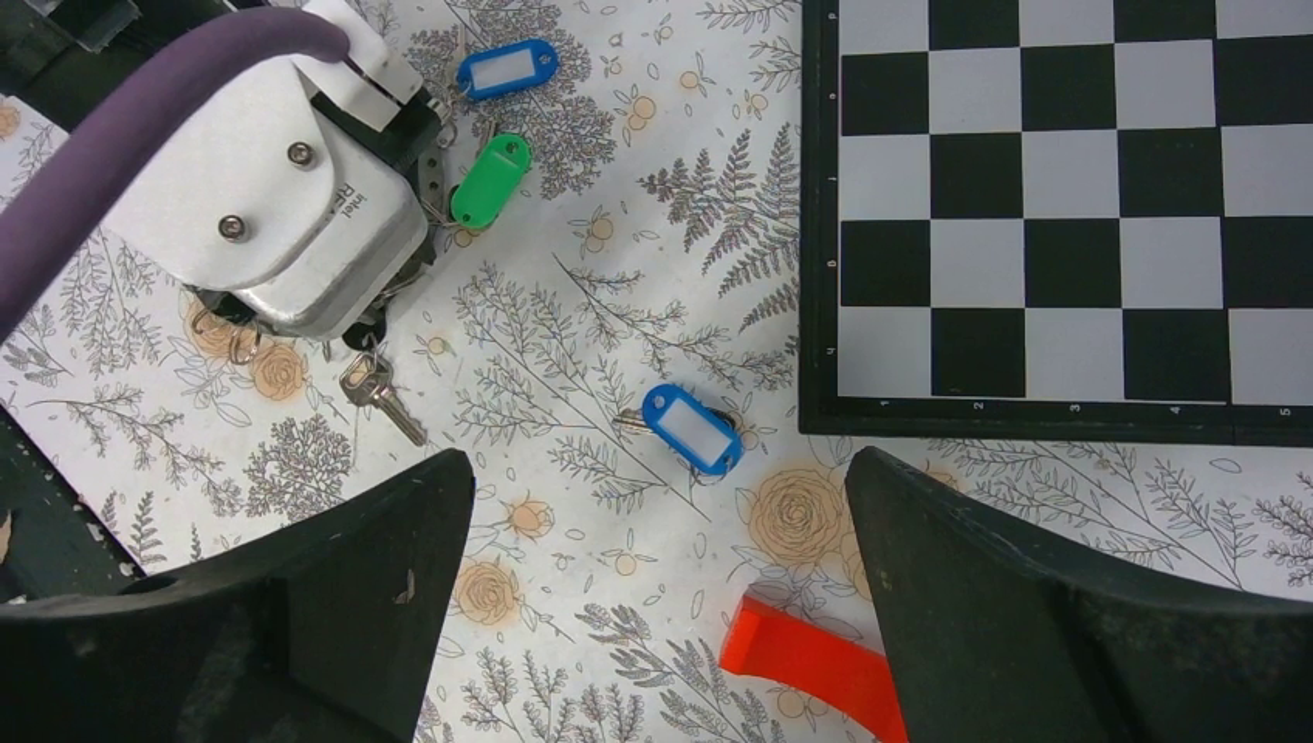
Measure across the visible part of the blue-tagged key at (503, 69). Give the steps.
Physical size ≈ 4.9 cm
Opposite edges: (457, 82), (557, 56)
Apparent size = √((557 - 457)² + (82 - 56)²) = 103 px
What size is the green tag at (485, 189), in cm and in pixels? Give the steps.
Physical size ≈ 5.0 cm
Opposite edges: (462, 225), (521, 136)
Apparent size = √((521 - 462)² + (225 - 136)²) = 107 px
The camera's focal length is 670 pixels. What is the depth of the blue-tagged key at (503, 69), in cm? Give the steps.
Depth = focal length · physical size / apparent size = 670 · 4.9 / 103 = 31.9 cm
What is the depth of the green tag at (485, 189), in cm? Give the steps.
Depth = focal length · physical size / apparent size = 670 · 5.0 / 107 = 31.3 cm
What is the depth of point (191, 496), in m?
0.320
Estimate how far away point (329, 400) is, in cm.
31.5
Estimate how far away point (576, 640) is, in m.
0.291
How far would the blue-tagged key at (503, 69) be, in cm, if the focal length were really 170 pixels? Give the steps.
Depth = focal length · physical size / apparent size = 170 · 4.9 / 103 = 8.1 cm
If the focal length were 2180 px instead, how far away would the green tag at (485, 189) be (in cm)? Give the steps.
Depth = focal length · physical size / apparent size = 2180 · 5.0 / 107 = 101.9 cm
